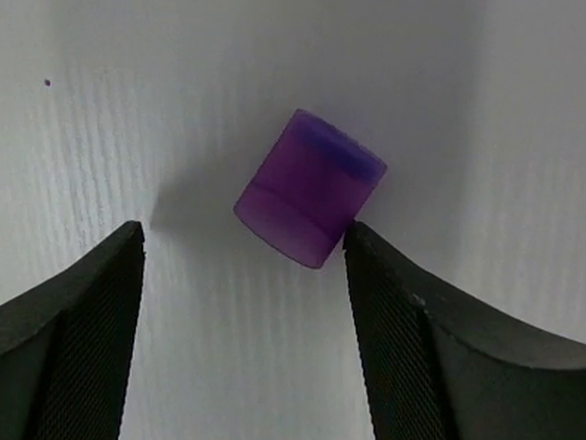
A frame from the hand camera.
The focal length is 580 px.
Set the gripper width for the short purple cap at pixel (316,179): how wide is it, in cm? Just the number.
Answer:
2.6
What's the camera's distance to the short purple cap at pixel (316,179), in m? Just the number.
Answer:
0.139
